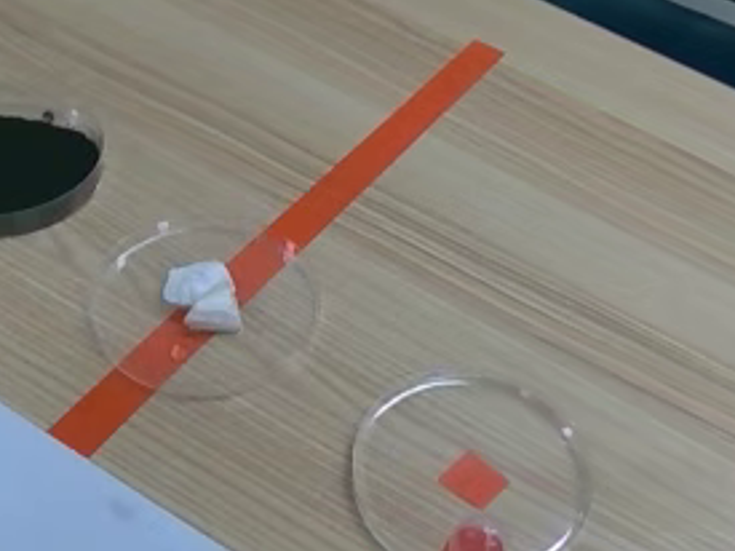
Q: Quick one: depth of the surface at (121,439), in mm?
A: Roughly 397 millimeters from the viewpoint.
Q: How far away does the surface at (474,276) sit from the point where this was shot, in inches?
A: 18.4 inches from the camera.
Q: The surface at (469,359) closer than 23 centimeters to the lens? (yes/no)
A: no
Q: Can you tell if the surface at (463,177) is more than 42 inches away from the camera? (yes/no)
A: no
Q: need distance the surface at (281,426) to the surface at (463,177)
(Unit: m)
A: The distance is about 0.168 meters.
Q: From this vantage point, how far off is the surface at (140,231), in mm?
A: Somewhere near 468 millimeters.
